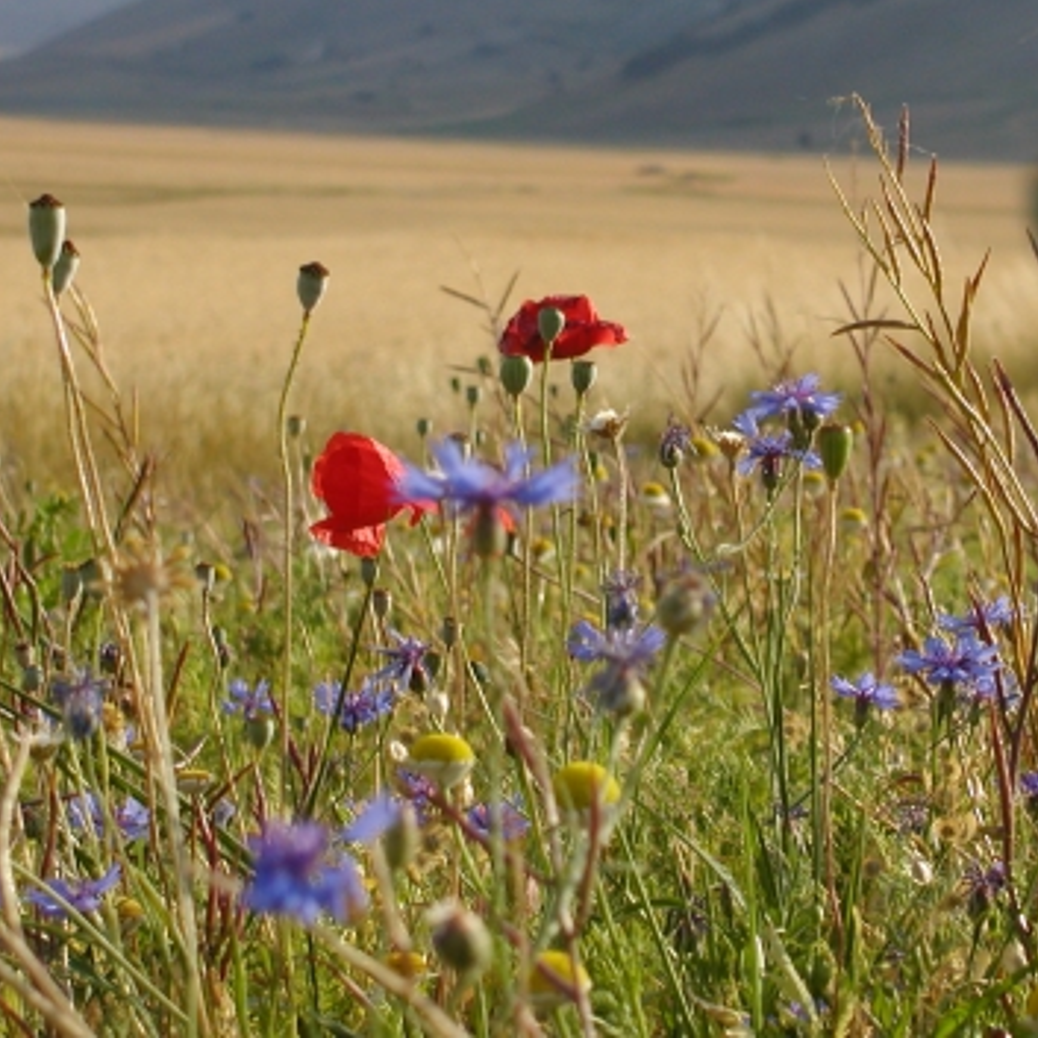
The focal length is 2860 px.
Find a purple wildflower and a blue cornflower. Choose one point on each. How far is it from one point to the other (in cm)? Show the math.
Purple wildflower: at (301, 874), depth ~ 66.3 cm
Blue cornflower: at (486, 483), depth ~ 72.5 cm
Difference in the image plane ~ 9.9 cm
Depth difference = 72.5 - 66.3 = 6.2 cm
Straight-line distance = sqrt(difference in the image plane**2 + depth difference**2) = sqrt(9.9**2 + 6.2**2) = 11.7 cm
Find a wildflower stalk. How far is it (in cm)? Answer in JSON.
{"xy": [289, 554], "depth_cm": 101.7}
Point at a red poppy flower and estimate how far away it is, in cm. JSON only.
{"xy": [568, 339], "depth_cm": 131.9}
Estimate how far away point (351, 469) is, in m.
1.126
